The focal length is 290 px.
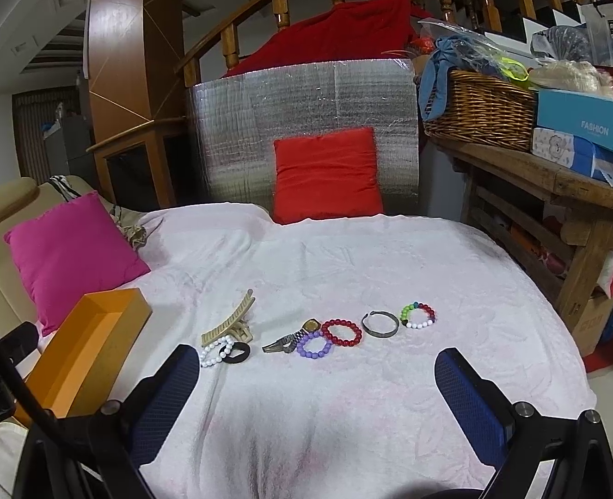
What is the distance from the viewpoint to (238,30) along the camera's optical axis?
43.62 inches

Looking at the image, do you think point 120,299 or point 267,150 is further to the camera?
point 267,150

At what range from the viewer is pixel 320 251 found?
711 millimetres

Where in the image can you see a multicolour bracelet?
(418, 315)

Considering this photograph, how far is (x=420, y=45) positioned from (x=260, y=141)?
769 millimetres

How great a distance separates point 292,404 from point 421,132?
111.9 cm

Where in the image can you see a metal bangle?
(380,323)

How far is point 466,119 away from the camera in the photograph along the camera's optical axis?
2.156 feet

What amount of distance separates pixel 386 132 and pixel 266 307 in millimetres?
910

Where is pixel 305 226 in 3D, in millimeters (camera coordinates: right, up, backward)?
(-4, 73, -888)

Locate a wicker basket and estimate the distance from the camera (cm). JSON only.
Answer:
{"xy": [481, 109], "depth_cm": 61.4}

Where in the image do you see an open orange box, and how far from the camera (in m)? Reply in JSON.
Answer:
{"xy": [93, 336], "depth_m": 0.475}

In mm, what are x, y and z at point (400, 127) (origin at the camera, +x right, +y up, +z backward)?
(383, 508, -1049)

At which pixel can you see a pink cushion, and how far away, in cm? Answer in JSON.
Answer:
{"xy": [75, 248], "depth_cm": 60.2}

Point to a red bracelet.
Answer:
[342, 333]

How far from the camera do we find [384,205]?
1231mm

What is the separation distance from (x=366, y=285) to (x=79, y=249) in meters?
0.765

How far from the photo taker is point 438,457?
0.751ft

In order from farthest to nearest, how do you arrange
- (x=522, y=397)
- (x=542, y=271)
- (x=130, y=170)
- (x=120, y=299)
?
(x=130, y=170) > (x=542, y=271) > (x=120, y=299) > (x=522, y=397)

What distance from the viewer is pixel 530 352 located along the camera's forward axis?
325 mm

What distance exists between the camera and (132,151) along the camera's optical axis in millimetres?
1028

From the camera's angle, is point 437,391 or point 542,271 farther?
point 542,271

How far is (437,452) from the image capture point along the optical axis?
23.4 centimetres
